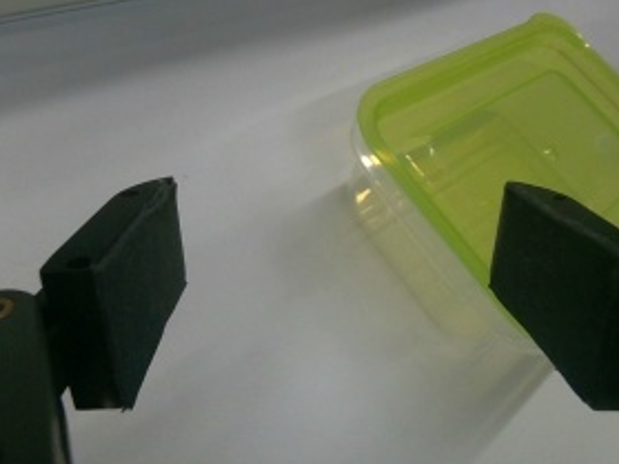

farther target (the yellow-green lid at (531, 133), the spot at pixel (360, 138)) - The yellow-green lid at (531, 133)
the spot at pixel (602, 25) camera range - 355 millimetres
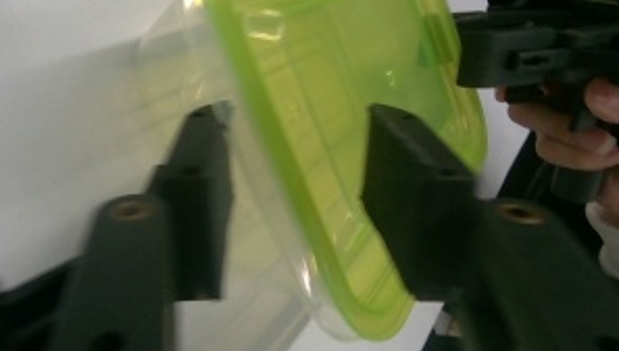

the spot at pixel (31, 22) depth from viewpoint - 105 millimetres
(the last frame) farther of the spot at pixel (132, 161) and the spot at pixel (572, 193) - The spot at pixel (572, 193)
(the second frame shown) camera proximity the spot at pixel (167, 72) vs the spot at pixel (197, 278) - The spot at pixel (197, 278)
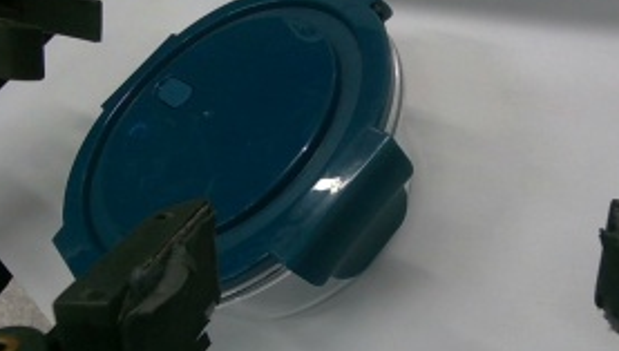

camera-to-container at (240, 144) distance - 174 millimetres
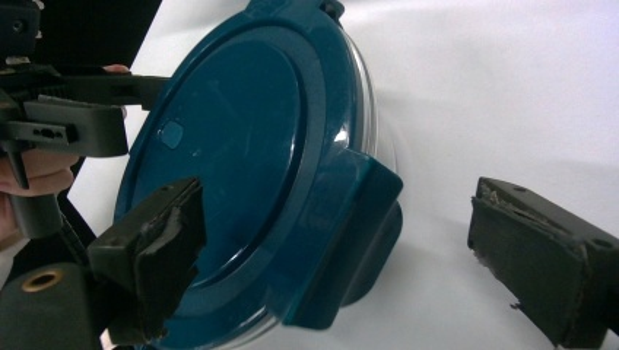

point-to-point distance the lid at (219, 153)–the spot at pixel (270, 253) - 49 millimetres
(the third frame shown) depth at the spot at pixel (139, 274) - 74 millimetres
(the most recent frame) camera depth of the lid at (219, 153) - 122 millimetres
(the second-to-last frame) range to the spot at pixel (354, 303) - 199 millimetres
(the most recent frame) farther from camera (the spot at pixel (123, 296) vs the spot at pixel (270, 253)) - The spot at pixel (270, 253)
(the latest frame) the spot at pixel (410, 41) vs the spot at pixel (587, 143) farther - The spot at pixel (410, 41)
